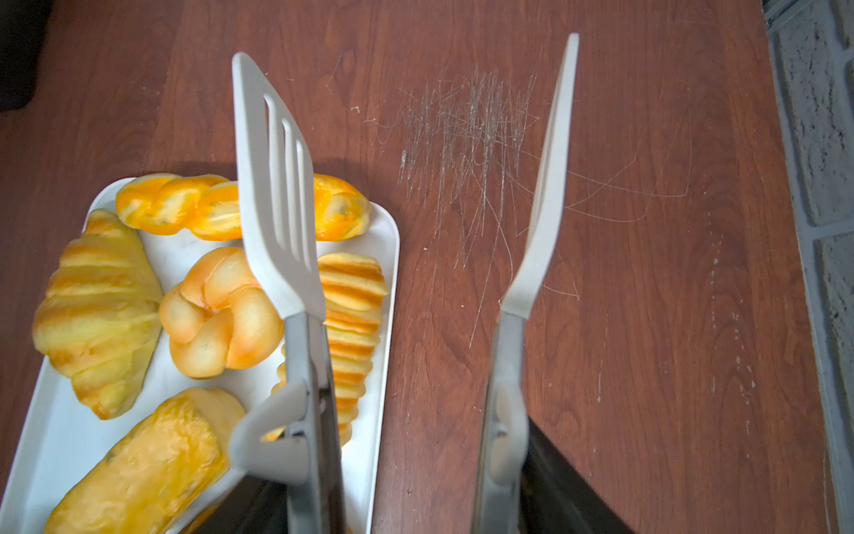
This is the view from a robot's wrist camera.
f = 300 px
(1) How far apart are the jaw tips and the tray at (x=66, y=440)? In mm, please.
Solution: approx 307 millimetres
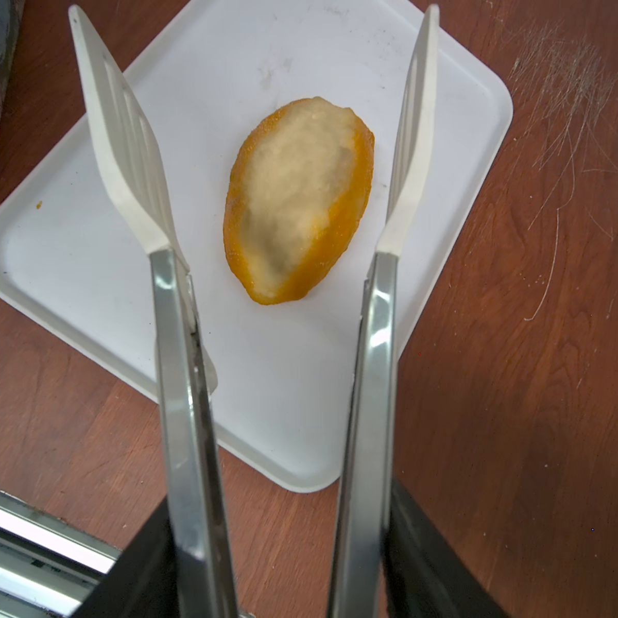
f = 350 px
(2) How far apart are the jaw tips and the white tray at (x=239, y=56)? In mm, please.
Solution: approx 297 millimetres
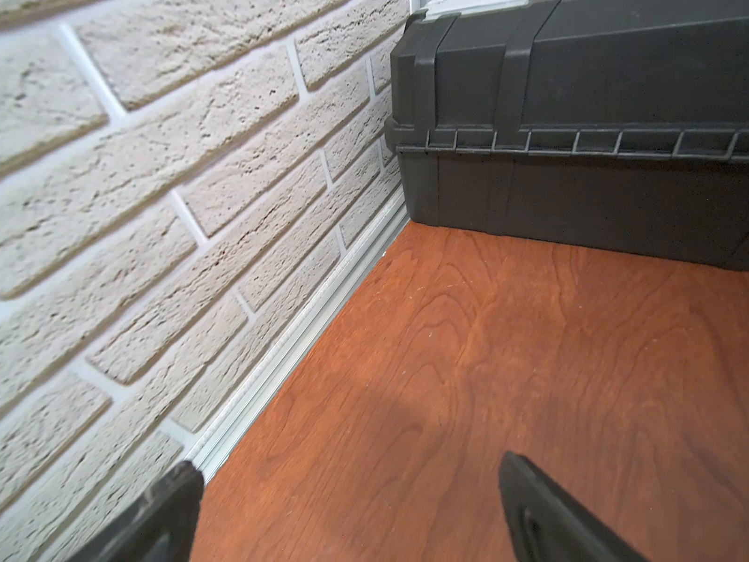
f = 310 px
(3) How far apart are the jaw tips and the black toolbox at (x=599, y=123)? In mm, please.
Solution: approx 280 millimetres
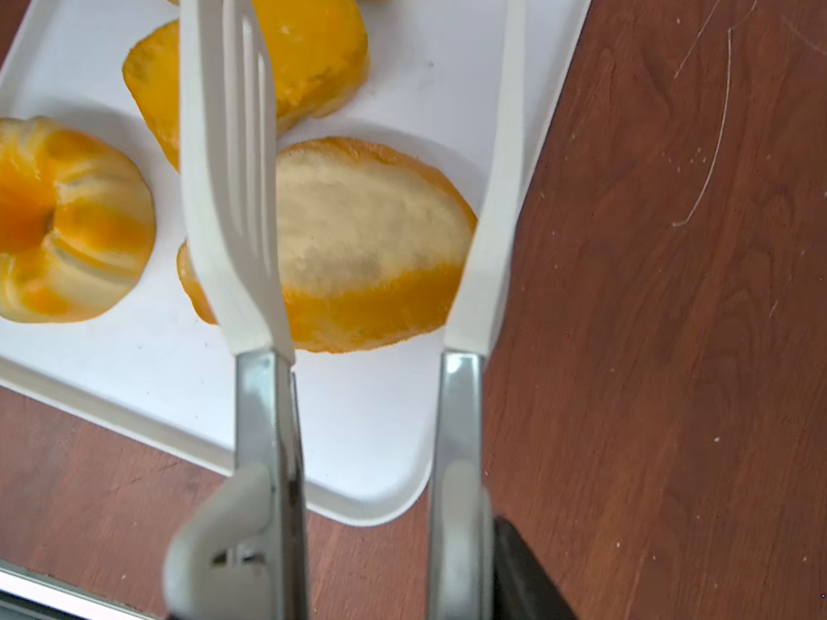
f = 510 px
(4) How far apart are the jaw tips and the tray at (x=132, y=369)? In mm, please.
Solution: approx 204 millimetres
